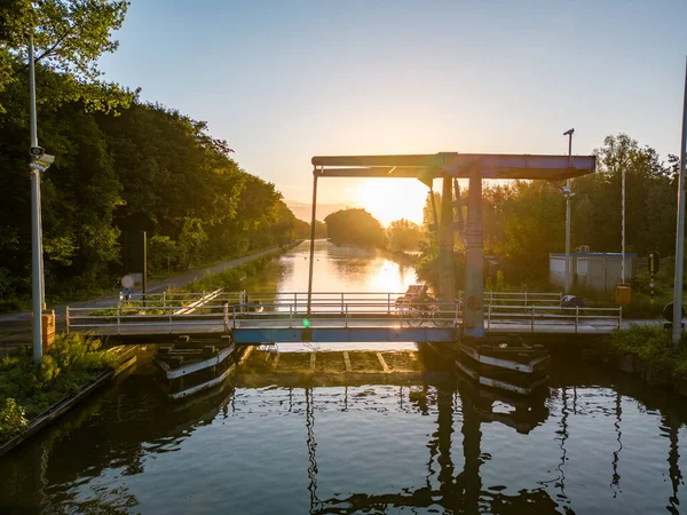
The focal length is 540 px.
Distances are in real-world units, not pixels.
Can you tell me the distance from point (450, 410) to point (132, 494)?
10729 mm

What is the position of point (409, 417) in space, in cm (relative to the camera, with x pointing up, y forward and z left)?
(-530, 1798, -218)

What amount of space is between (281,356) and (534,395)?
39.3 feet

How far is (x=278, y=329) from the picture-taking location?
2275 centimetres

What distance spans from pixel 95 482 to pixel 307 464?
511 centimetres

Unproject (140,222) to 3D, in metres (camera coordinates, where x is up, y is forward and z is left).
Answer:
(1.97, 30.61, 11.47)

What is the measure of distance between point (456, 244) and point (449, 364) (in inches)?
1652

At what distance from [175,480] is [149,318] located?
14.3 m

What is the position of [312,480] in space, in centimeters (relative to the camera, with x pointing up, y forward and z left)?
(-545, 1327, 77)

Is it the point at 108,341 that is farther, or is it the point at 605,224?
the point at 605,224

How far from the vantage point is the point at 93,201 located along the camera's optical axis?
38719 millimetres

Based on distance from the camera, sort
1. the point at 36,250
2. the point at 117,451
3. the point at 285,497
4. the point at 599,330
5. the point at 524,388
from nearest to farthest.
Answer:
1. the point at 285,497
2. the point at 117,451
3. the point at 36,250
4. the point at 524,388
5. the point at 599,330

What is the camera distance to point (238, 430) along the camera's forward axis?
54.3 ft

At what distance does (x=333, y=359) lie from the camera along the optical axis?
25.9 metres

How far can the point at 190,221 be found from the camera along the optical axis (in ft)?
202

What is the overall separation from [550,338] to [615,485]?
11669mm

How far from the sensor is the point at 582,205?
65.4m

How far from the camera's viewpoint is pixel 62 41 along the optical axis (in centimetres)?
2406

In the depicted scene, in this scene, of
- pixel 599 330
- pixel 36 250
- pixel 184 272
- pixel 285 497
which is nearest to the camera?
pixel 285 497

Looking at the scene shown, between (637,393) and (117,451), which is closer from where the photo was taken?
(117,451)

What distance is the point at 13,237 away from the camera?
31828 millimetres

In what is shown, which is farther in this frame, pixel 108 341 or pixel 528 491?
pixel 108 341

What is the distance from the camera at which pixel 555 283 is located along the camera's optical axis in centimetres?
4119
